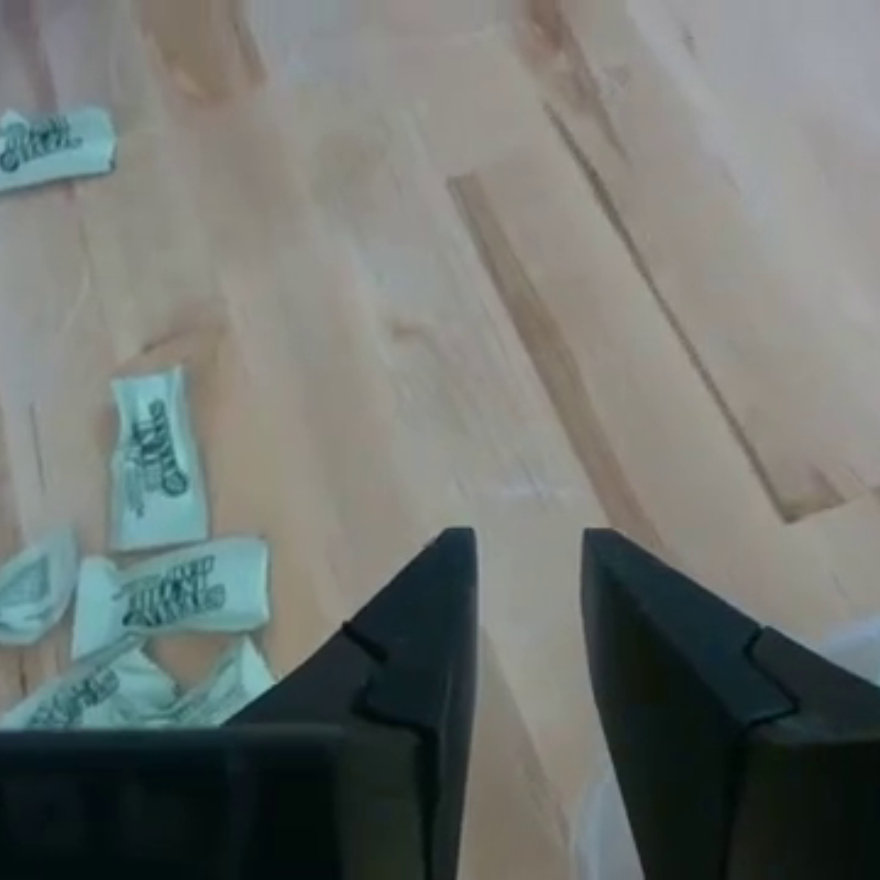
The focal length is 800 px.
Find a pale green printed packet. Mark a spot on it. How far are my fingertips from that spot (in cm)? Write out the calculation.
Where the fingertips would meet: at (546, 572), depth ~ 10.9 cm
Pale green printed packet: at (194, 590), depth ~ 24.0 cm
Forward = object depth - fingertip depth = 24.0 - 10.9 = 13.1 cm
Right of the fingertips ~ -9.4 cm
Down from the fingertips ~ 2.8 cm
Distance = sqrt(forward**2 + right**2 + down**2) = sqrt(13.1**2 + (-9.4)**2 + 2.8**2) = 16.4 cm
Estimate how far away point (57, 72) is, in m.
0.334
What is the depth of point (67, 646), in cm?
24.4
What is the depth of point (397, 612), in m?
0.078
